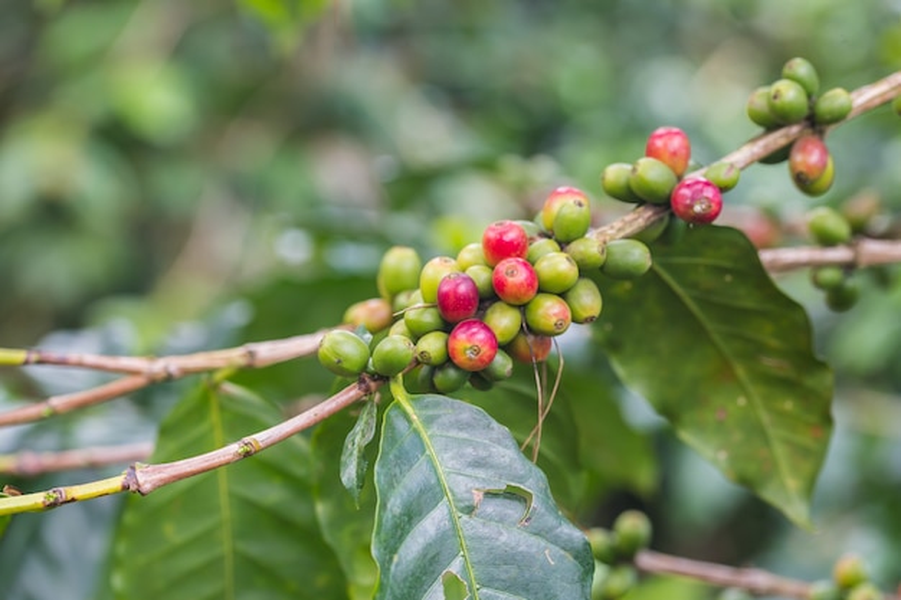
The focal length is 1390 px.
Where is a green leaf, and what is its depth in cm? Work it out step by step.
Location: (726, 364)
Edges: (654, 249), (806, 523)
Span in the image = √((806 - 654)² + (523 - 249)²) = 313 px
Real span ≈ 9.2 cm
Depth = focal length × real span / span in the image = 1390 × 9.2 / 313 = 40.9 cm
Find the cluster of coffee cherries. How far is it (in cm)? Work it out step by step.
Location: (482, 300)
Edges: (327, 366), (641, 242)
Span in the image = √((641 - 327)² + (366 - 242)²) = 338 px
Real span ≈ 8.5 cm
Depth = focal length × real span / span in the image = 1390 × 8.5 / 338 = 35.0 cm
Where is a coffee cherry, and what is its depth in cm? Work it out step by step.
Location: (397, 271)
Edges: (383, 297), (410, 248)
Span in the image = √((410 - 383)² + (297 - 248)²) = 56 px
Real span ≈ 1.6 cm
Depth = focal length × real span / span in the image = 1390 × 1.6 / 56 = 39.7 cm
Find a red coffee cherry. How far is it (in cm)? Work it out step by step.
Location: (697, 200)
Edges: (671, 196), (721, 206)
Span in the image = √((721 - 671)² + (206 - 196)²) = 51 px
Real span ≈ 1.3 cm
Depth = focal length × real span / span in the image = 1390 × 1.3 / 51 = 35.4 cm
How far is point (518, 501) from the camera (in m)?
0.34
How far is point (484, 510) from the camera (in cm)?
33.2
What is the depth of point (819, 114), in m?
0.38
